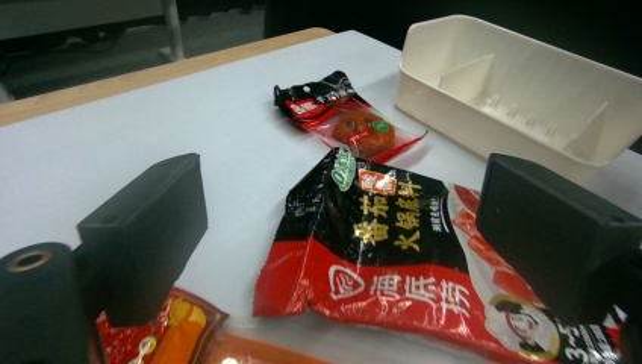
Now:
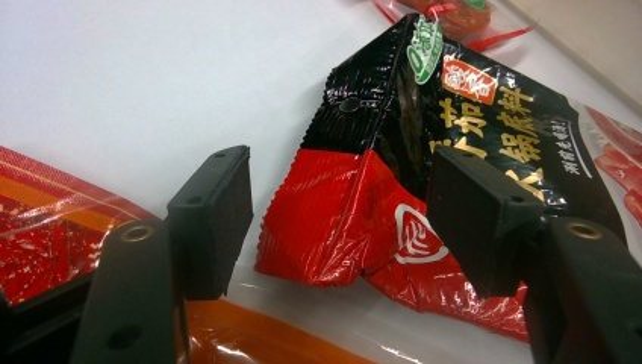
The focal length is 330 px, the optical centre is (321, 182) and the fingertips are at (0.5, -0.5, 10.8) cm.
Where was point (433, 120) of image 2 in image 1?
[353, 212]
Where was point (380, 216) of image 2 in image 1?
[319, 273]
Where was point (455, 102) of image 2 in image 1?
[369, 197]
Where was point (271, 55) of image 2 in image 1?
[251, 186]
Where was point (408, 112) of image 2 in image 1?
[335, 210]
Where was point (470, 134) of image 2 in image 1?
[379, 216]
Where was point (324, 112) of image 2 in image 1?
[286, 218]
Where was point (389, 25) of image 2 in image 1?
[324, 155]
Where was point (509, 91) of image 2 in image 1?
[404, 184]
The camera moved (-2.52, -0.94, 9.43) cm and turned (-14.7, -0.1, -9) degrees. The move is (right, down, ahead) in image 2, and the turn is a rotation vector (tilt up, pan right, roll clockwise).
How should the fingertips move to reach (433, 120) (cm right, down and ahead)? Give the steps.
Same point in image 1: (353, 212)
Lens distortion: small
Corrected for the turn = (353, 212) rotated by (14.7, 0.1, 9) degrees = (355, 132)
Shift in x = 355 - 433 = -78 px
Pixels from centre = 355 - 321 = 34 px
Depth = (focal length · move right - pixels from centre · move ahead) / shift = (330 · (-2.52) - 34 · 9.43) / (-78) = (-831.6 - 320.62) / (-78) = -1152.22 / (-78) = 14.8 cm
Right of the camera = (x - centre x) · depth / focal length = (433 - 321) · 14.8 / 330 = 5.0 cm
Down from the camera = (y - centre y) · depth / focal length = (120 - 182) · 14.8 / 330 = -2.8 cm
From the fingertips = (right, down, depth) - fingertips = (5.0, -2.8, 14.8) - (0.5, -0.5, 10.8) = (4.5, -2.3, 4.0) cm
Would closing now pinch that exact spot? no
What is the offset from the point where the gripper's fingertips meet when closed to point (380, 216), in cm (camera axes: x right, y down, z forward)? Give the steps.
Same point in image 1: (319, 273)
Lens distortion: small
Corrected for the turn = (319, 273) rotated by (14.7, 0.1, 9) degrees = (312, 185)
Shift in x = 312 - 380 = -68 px
Pixels from centre = 312 - 321 = -9 px
Depth = (focal length · move right - pixels from centre · move ahead) / shift = (330 · (-2.52) - (-9) · 9.43) / (-68) = (-831.6 - (-84.87)) / (-68) = -746.73 / (-68) = 11.0 cm
Right of the camera = (x - centre x) · depth / focal length = (380 - 321) · 11.0 / 330 = 2.0 cm
Down from the camera = (y - centre y) · depth / focal length = (216 - 182) · 11.0 / 330 = 1.1 cm
From the fingertips = (right, down, depth) - fingertips = (2.0, 1.1, 11.0) - (0.5, -0.5, 10.8) = (1.5, 1.6, 0.2) cm
Would closing now pinch that exact spot? maybe
